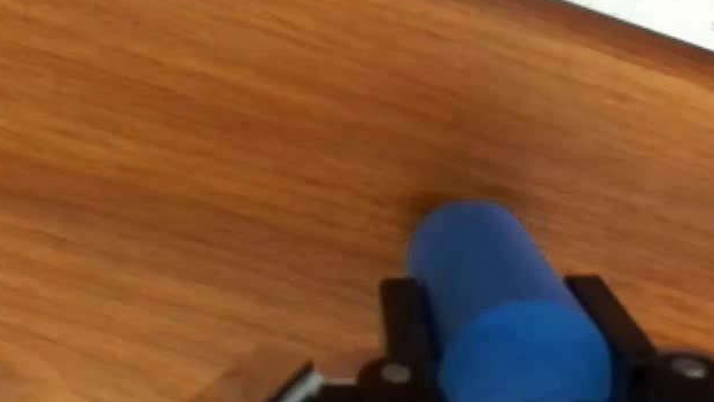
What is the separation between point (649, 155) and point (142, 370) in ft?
0.45

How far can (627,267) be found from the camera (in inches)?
8.33

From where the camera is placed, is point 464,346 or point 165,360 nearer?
point 464,346

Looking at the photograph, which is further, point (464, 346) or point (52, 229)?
point (52, 229)

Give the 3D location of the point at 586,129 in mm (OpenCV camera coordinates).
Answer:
(54, -17, 200)

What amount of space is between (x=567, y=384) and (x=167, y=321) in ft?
0.36

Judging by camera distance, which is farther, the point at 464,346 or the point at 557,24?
the point at 557,24

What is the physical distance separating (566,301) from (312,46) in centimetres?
8.4

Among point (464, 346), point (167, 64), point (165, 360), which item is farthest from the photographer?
point (165, 360)

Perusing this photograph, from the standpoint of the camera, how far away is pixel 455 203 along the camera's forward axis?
0.19m

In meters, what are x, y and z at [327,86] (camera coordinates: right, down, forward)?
(-0.007, -0.026, 0.192)

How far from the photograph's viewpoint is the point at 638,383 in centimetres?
12.6

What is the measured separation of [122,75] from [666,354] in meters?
0.13

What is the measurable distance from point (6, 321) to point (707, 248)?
17.5 centimetres

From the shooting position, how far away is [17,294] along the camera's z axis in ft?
0.67

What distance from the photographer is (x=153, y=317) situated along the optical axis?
208mm

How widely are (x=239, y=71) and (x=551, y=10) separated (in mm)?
73

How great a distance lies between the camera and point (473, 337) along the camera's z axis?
13.4 cm

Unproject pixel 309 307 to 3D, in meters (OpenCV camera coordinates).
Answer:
(-0.012, 0.027, 0.210)

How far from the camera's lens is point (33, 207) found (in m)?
0.20

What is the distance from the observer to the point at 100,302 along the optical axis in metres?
0.21

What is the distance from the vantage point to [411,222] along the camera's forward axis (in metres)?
0.20

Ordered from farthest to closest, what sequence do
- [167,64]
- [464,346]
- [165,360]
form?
[165,360]
[167,64]
[464,346]
